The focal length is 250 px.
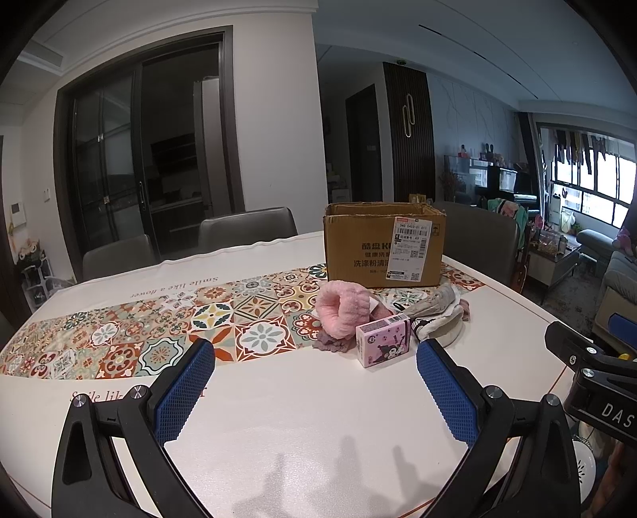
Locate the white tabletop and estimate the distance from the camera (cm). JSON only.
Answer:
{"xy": [303, 407], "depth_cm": 25.0}

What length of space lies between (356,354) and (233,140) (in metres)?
1.539

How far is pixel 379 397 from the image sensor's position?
251mm

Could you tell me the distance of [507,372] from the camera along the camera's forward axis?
0.235 meters

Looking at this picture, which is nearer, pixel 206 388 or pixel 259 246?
pixel 206 388

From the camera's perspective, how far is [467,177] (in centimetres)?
278.2

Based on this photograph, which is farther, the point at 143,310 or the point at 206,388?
the point at 143,310

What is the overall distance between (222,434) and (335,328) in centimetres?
19.5

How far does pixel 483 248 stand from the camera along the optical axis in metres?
0.558

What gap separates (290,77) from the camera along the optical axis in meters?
1.284

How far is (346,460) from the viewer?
183mm

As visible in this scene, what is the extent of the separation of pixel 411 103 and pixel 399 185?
1060mm

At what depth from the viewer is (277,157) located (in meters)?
1.494

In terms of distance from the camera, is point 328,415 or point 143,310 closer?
point 328,415

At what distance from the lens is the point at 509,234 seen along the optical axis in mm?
480

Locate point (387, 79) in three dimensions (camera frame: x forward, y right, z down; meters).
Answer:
(2.104, 0.829, -2.227)

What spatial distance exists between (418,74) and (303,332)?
338.2 cm

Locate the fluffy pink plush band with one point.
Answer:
(343,315)

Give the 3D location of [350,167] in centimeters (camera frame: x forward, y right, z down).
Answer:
(359.6, 54.9, -162.7)

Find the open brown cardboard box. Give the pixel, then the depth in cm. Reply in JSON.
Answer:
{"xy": [383, 249], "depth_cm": 44.5}
